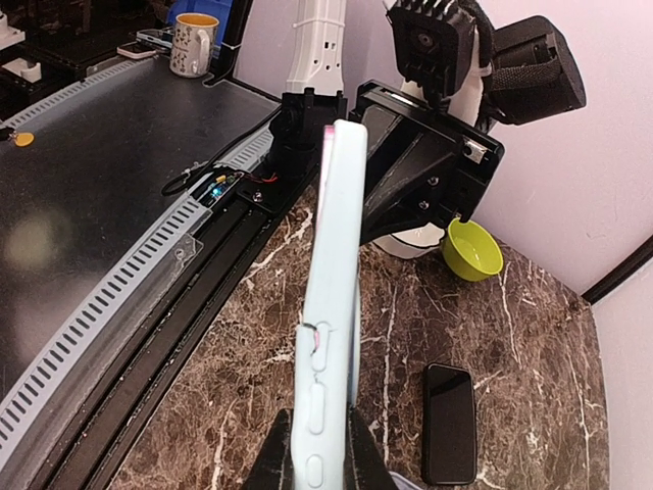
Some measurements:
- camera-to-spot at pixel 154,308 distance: 33.4 centimetres
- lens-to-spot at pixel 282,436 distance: 7.7 centimetres
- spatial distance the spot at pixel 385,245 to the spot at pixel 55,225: 44.1 centimetres
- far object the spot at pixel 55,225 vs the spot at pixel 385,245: the spot at pixel 385,245
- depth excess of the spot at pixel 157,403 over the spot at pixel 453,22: 16.3 centimetres
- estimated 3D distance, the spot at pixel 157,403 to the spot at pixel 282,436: 26.5 centimetres
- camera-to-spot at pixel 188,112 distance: 55.7 centimetres
